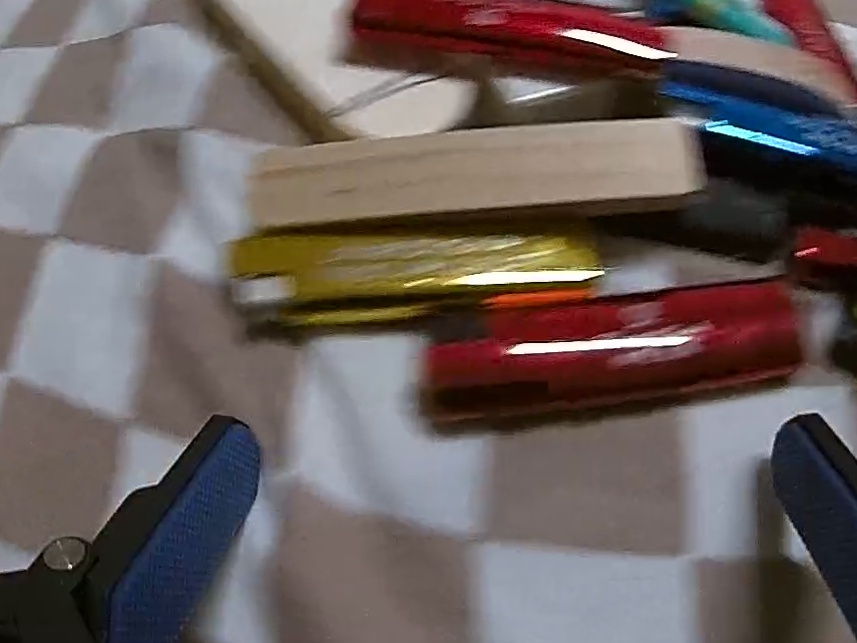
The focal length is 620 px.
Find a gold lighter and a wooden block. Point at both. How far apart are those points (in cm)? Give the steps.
Gold lighter: pixel (296, 279), depth ≈ 12.1 cm
Wooden block: pixel (618, 167), depth ≈ 12.7 cm
Difference in the image plane ≈ 7.1 cm
Depth difference = 12.7 − 12.1 = 0.6 cm
Distance = √(difference in the image plane² + depth difference²) = √(7.1² + 0.6²) = 7.1 cm
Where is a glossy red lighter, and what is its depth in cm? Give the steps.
Location: (730, 334)
Edge pixels: (603, 298), (617, 404)
Apparent span = √((617 − 603)² + (404 − 298)²) = 107 px
True span ≈ 2.1 cm
Depth = focal length × true span / apparent span = 620 × 2.1 / 107 = 12.2 cm
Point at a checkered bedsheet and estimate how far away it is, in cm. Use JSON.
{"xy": [546, 642], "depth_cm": 9.3}
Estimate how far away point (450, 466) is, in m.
0.11
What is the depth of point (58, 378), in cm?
11.1
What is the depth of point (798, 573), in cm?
10.0
